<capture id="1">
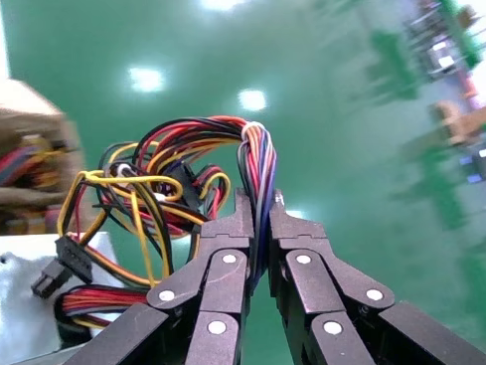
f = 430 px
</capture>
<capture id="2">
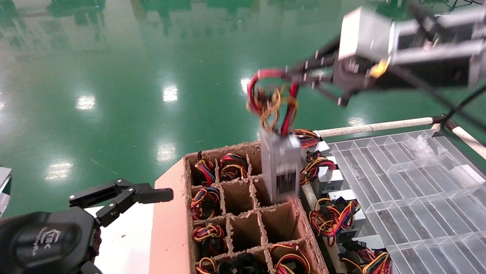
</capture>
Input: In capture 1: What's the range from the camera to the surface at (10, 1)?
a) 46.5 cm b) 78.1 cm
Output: b)
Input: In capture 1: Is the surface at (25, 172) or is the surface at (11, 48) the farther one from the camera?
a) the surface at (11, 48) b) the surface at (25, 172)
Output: a)
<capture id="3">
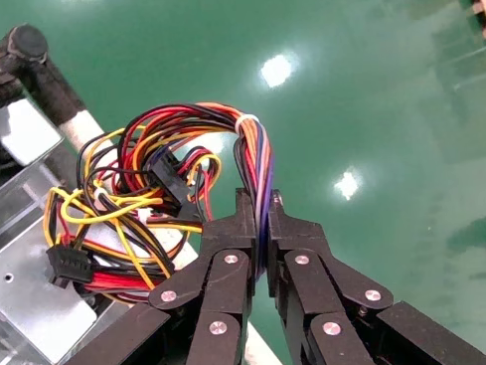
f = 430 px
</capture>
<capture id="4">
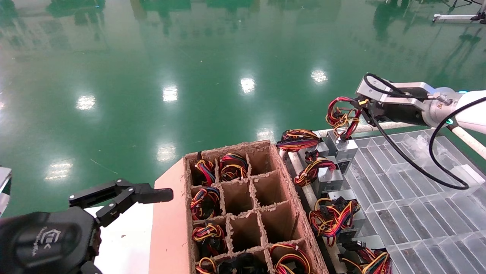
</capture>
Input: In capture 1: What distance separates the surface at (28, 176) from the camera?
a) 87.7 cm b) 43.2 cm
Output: b)
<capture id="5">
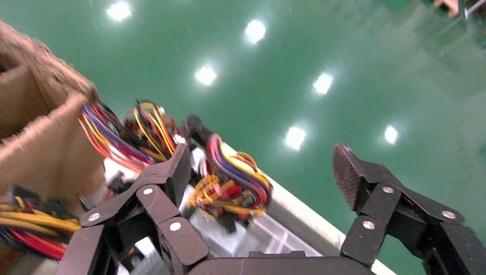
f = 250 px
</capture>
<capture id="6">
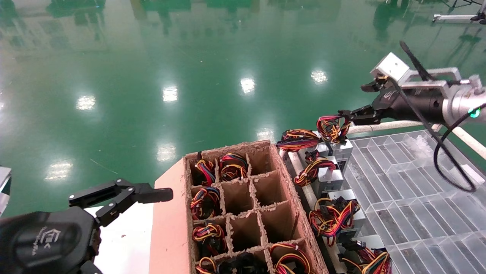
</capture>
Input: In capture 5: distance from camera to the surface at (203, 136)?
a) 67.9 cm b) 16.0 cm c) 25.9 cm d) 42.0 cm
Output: d)
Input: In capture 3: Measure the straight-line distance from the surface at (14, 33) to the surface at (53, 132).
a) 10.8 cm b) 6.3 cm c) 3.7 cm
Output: a)
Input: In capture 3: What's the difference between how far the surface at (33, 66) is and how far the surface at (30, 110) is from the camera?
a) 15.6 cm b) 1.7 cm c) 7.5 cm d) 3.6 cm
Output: c)
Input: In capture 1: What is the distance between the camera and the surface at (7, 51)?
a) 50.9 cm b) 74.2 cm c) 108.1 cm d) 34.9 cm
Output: b)
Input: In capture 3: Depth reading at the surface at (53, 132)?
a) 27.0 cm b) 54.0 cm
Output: a)
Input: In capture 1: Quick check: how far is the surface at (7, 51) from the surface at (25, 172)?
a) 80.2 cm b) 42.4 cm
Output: b)
